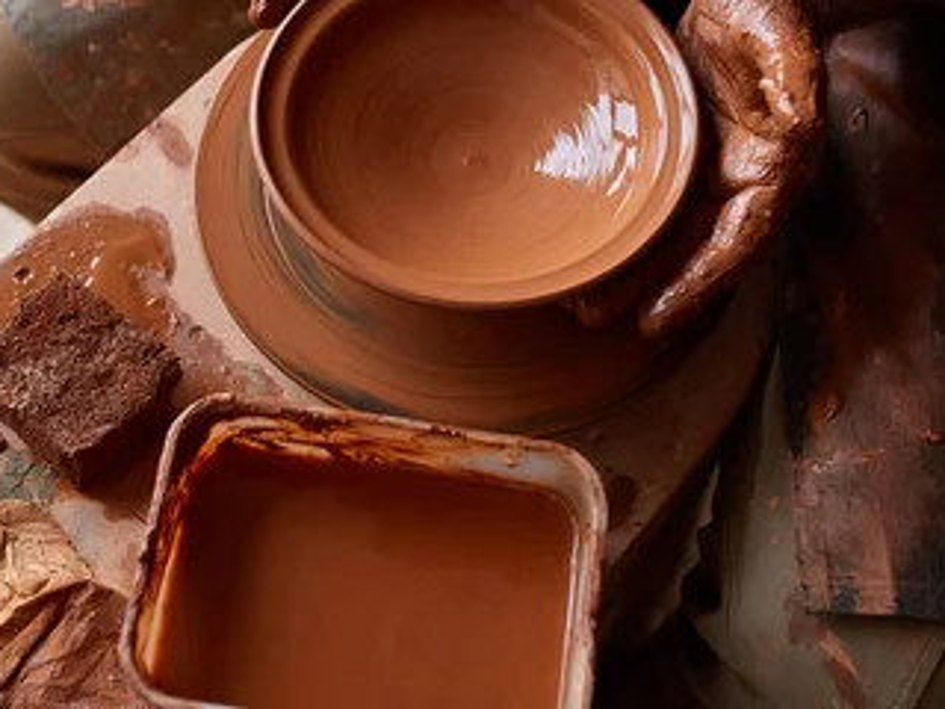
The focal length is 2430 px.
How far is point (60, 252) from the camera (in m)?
1.123
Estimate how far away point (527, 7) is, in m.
1.137
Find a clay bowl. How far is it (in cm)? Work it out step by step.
Position in the image: (471, 122)
Opposite edges: (252, 116), (695, 134)
Apparent span = sqrt((695 - 252)^2 + (134 - 116)^2) = 443 px
Physical span: about 20.3 cm
Distance from the camera = focal length * physical span / apparent span = 2430 * 20.3 / 443 = 111.4 cm
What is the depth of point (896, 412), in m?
1.099
